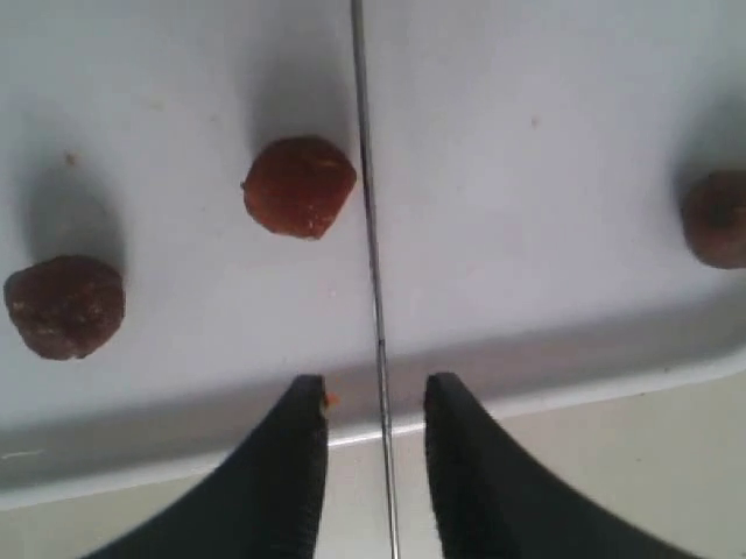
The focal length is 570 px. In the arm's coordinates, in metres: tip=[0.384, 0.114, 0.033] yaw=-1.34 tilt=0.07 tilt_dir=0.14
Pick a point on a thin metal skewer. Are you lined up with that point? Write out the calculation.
Thin metal skewer: pixel (392, 480)
Going straight down, the gripper lands at: (374, 335)
Error right in the image ≈ 0.006 m
Error up in the image ≈ -0.046 m
Image right, in the arm's axes = (cos(yaw), sin(yaw)) = (cos(-1.34), sin(-1.34)) = (0.229, -0.973)
Image up, in the arm's axes = (-sin(yaw), cos(yaw)) = (0.973, 0.229)
Move = error right * image right + error up * image up = 0.006 * (0.229, -0.973) + (-0.046) * (0.973, 0.229) = (-0.043, -0.016) m
Target = tip + move = (0.384, 0.114) + (-0.043, -0.016) = (0.341, 0.098) m
Distance to move = sqrt((-0.043)^2 + (-0.016)^2) = 0.046 m
Lined up (within 0.02 m)? 0.046 >= 0.02, so no
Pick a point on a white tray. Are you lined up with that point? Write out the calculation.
White tray: pixel (542, 127)
Going straight down, the gripper lands at: (374, 335)
Error right in the image ≈ 0.041 m
Error up in the image ≈ 0.057 m
Image right, in the arm's axes = (cos(yaw), sin(yaw)) = (cos(-1.34), sin(-1.34)) = (0.229, -0.973)
Image up, in the arm's axes = (-sin(yaw), cos(yaw)) = (0.973, 0.229)
Move = error right * image right + error up * image up = 0.041 * (0.229, -0.973) + 0.057 * (0.973, 0.229) = (0.065, -0.027) m
Target = tip + move = (0.384, 0.114) + (0.065, -0.027) = (0.449, 0.087) m
Distance to move = sqrt(0.065^2 + (-0.027)^2) = 0.070 m
Lined up (within 0.02 m)? 0.070 >= 0.02, so no
